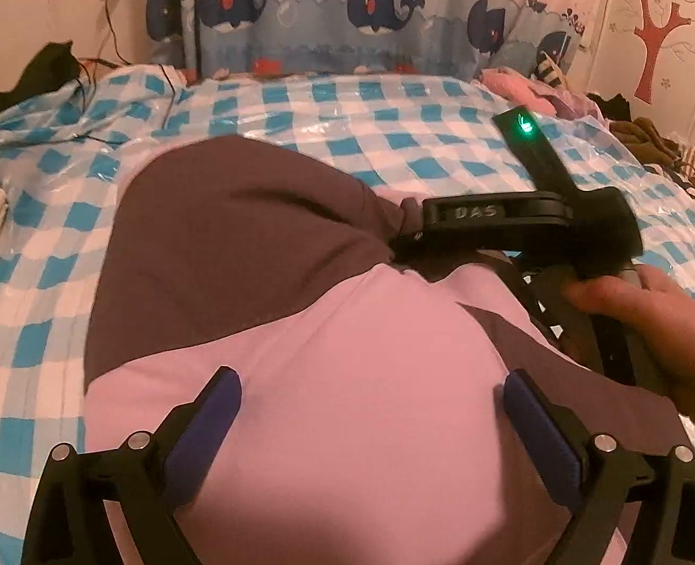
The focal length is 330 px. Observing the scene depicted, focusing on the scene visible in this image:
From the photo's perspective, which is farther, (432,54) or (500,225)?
(432,54)

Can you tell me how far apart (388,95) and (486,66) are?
2.093ft

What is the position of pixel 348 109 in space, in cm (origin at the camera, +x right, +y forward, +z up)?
(-0.3, 64.1, 37.5)

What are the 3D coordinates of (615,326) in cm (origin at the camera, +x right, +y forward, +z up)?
(14.4, 13.2, -2.4)

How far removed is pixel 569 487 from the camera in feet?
0.191

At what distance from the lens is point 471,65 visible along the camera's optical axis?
86.3 centimetres

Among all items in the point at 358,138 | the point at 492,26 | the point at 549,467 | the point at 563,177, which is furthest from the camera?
the point at 492,26

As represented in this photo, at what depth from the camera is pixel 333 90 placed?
0.662 m

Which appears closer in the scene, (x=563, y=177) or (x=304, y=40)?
(x=563, y=177)

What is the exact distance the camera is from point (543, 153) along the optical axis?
0.153 m

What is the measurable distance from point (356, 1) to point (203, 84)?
53.8 centimetres

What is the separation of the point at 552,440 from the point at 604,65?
1902mm

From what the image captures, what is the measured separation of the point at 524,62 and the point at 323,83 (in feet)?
3.218

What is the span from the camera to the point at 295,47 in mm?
805

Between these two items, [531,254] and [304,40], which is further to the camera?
[304,40]

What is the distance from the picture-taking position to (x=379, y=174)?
502 millimetres

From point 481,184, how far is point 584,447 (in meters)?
0.512

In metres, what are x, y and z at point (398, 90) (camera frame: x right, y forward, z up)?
(0.116, 0.690, 0.466)

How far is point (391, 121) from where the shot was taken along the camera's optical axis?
0.626 m

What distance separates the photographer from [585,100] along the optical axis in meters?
0.804

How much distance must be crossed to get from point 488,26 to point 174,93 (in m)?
1.043

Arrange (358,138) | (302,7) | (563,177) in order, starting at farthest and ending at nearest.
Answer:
(302,7), (358,138), (563,177)

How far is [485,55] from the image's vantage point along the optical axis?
3.025ft
